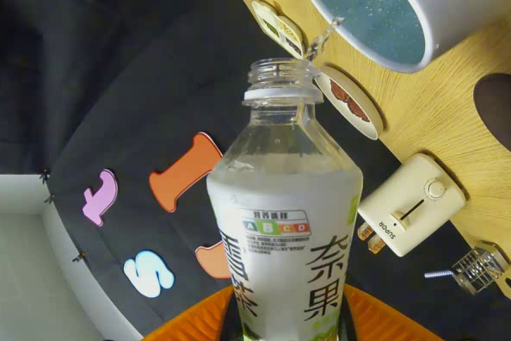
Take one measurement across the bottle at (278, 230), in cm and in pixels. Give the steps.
Real size ≈ 4.8 cm
Opposite edges: (223, 242), (356, 214)
Apparent size = √((356 - 223)² + (242 - 214)²) = 136 px
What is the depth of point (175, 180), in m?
0.823
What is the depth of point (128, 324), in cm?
101.6
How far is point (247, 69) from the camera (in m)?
0.791
